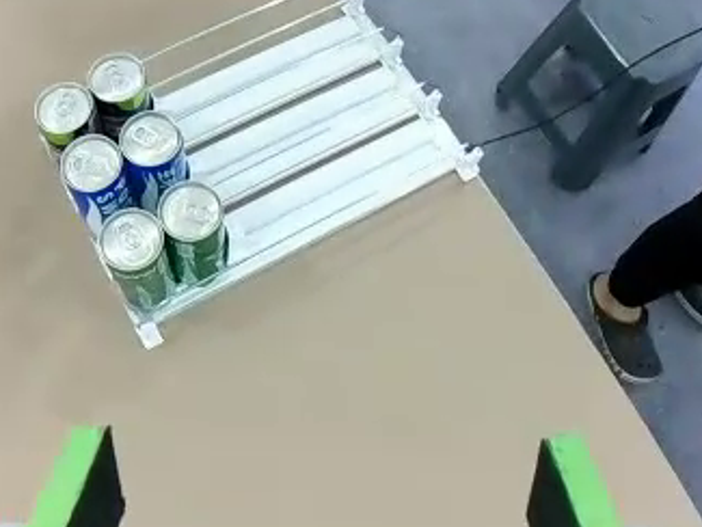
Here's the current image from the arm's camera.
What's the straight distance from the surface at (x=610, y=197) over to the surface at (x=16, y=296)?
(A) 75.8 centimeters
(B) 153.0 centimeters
(B)
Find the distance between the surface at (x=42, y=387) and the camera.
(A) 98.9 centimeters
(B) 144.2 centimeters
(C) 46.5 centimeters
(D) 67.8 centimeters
(D)
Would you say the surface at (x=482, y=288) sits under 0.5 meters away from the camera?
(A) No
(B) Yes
(A)
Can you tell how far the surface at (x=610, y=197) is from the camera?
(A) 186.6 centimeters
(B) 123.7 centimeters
(A)
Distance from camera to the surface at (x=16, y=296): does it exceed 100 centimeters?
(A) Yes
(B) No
(B)
